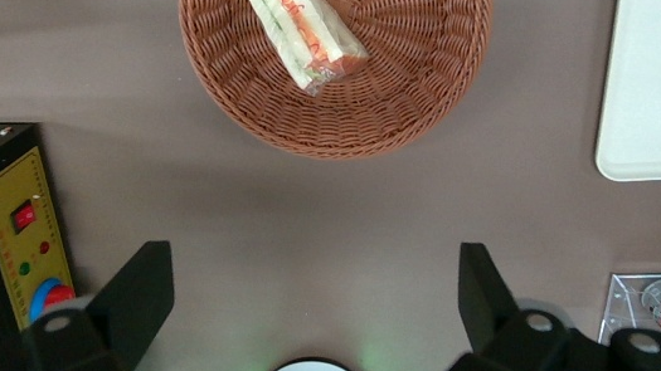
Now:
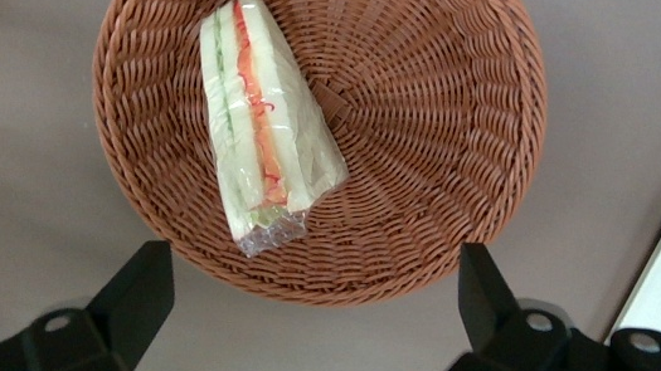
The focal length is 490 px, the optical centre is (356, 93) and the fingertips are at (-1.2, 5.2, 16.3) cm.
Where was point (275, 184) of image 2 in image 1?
[317, 47]
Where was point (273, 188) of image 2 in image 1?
[317, 50]
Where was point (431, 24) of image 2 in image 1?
out of view
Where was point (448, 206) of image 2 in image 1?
[445, 58]
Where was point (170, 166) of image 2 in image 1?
[246, 85]
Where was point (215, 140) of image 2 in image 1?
[273, 39]
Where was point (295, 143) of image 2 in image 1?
[323, 22]
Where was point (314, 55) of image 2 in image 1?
out of view
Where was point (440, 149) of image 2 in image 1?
[427, 20]
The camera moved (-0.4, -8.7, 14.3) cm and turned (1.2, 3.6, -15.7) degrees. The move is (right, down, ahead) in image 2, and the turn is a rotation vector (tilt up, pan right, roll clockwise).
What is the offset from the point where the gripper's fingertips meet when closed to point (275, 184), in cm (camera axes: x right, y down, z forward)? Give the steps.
In image 1: (317, 47)
Lens distortion: small
Corrected for the turn = (317, 47) rotated by (-1.2, -3.6, 15.7) degrees = (299, 44)
Shift in y = 44 - 184 = -140 px
Pixels from centre = 44 - 93 = -49 px
Depth = (focal length * move down - pixels from centre * move ahead) / shift = (490 * (-8.7) - (-49) * 14.3) / (-140) = (-4263 - (-700.7)) / (-140) = -3562.3 / (-140) = 25.4 cm
Right of the camera = (x - centre x) * depth / focal length = (275 - 356) * 25.4 / 490 = -4.2 cm
Down from the camera = (y - centre y) * depth / focal length = (184 - 93) * 25.4 / 490 = 4.7 cm
From the fingertips = (right, down, depth) - fingertips = (-4.2, 4.7, 25.4) - (-1.2, 5.2, 16.3) = (-3.0, -0.5, 9.1) cm
If I closed now, would that point be between the fingertips? no
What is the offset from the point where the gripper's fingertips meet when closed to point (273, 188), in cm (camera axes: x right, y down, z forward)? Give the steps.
In image 1: (317, 50)
Lens distortion: small
Corrected for the turn = (317, 50) rotated by (-1.2, -3.6, 15.7) degrees = (298, 47)
Shift in y = 47 - 188 = -141 px
Pixels from centre = 47 - 93 = -46 px
Depth = (focal length * move down - pixels from centre * move ahead) / shift = (490 * (-8.7) - (-46) * 14.3) / (-141) = (-4263 - (-657.8)) / (-141) = -3605.2 / (-141) = 25.6 cm
Right of the camera = (x - centre x) * depth / focal length = (273 - 356) * 25.6 / 490 = -4.3 cm
Down from the camera = (y - centre y) * depth / focal length = (188 - 93) * 25.6 / 490 = 5.0 cm
From the fingertips = (right, down, depth) - fingertips = (-4.3, 5.0, 25.6) - (-1.2, 5.2, 16.3) = (-3.1, -0.2, 9.3) cm
If I closed now, would that point be between the fingertips? no
